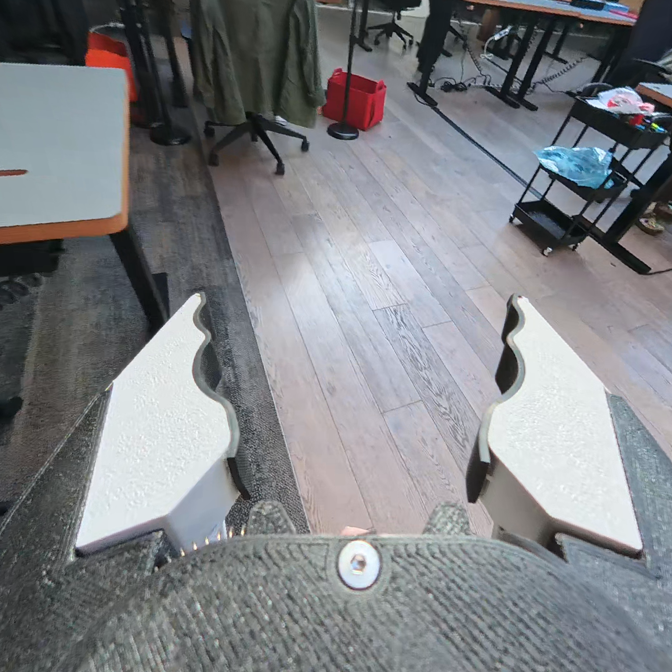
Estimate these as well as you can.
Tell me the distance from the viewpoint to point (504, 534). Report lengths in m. About 0.07 metres
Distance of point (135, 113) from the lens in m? About 2.44 metres
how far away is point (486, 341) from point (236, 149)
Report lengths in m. About 1.96 metres
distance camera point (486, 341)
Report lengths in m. About 1.49 metres
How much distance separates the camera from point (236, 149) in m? About 2.30 metres
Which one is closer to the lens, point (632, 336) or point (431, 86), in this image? Point (632, 336)
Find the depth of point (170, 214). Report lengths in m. About 1.82 metres
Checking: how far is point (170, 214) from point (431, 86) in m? About 3.39 metres
